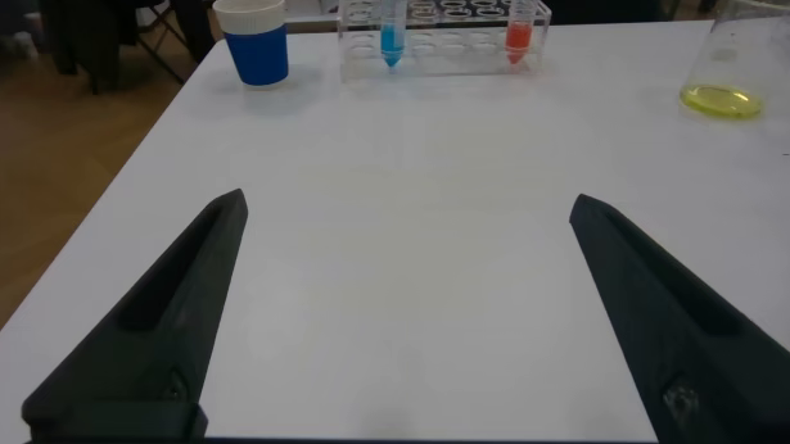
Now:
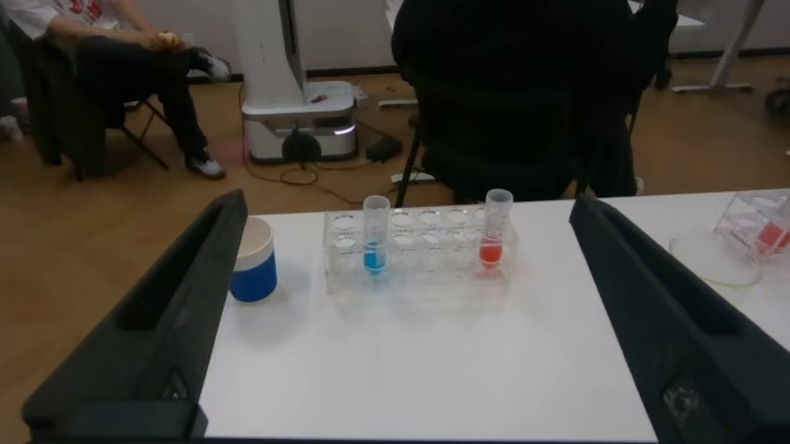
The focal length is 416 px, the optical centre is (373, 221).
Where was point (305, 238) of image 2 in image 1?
[319, 48]
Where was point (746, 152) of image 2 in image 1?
out of view
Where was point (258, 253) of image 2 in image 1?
[269, 13]
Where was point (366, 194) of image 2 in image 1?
hidden
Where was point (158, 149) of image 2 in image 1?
[173, 65]
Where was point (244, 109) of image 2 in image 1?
hidden
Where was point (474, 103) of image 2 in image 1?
out of view
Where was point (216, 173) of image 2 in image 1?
hidden
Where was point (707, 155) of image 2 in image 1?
hidden
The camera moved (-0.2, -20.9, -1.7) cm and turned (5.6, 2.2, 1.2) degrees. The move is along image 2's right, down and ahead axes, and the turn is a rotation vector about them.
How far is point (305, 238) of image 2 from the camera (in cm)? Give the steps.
Match in image 1: (319, 48)
Lens distortion: small
With the camera's turn undone = (319, 48) rotated by (-5.6, -2.2, -1.2) degrees = (302, 94)
Parallax in y = 94 − 238 = -144 px
Pixels from centre = 94 − 221 = -127 px
Depth = (focal length × move down − pixels from centre × move ahead) ÷ parallax = (416 × (-20.9) − (-127) × (-1.7)) ÷ (-144) = (-8694.4 − 215.9) ÷ (-144) = -8910.3 ÷ (-144) = 61.9 cm
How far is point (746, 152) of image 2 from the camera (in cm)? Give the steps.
Match in image 1: out of view, so can't triangulate
Depth by eye ≈ 216.4 cm
